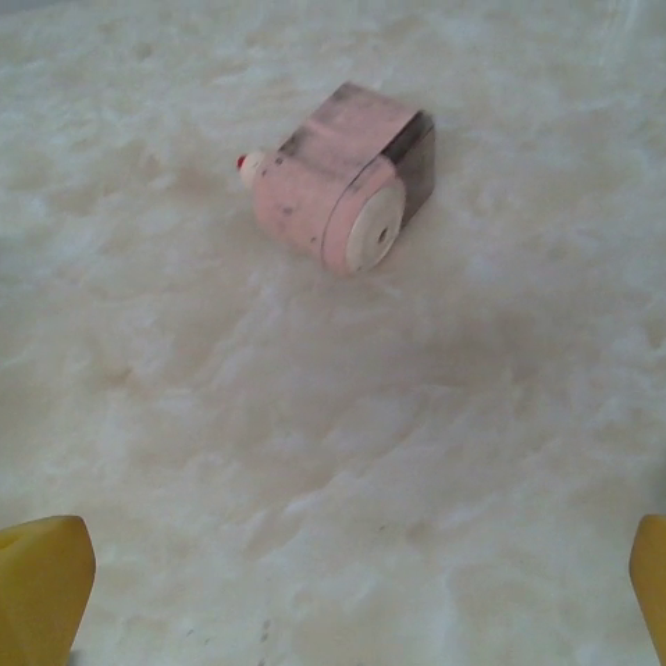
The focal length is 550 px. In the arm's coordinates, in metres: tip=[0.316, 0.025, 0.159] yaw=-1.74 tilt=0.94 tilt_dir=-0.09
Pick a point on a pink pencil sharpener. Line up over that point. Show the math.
Pink pencil sharpener: pixel (338, 192)
Going straight down, the gripper lands at: (400, 591)
Gap right in the image ≈ -0.020 m
Gap up in the image ≈ 0.164 m
Image right, in the arm's axes = (cos(yaw), sin(yaw)) = (cos(-1.74), sin(-1.74)) = (-0.168, -0.986)
Image up, in the arm's axes = (-sin(yaw), cos(yaw)) = (0.986, -0.168)
Move = gap right × image right + gap up × image up = -0.020 × (-0.168, -0.986) + 0.164 × (0.986, -0.168) = (0.165, -0.008) m
Target = tip + move = (0.316, 0.025) + (0.165, -0.008) = (0.481, 0.017) m
Distance to move = √(0.165² + (-0.008)²) = 0.165 m
Already lined up (within 0.02 m)? 0.165 ≥ 0.02, so no
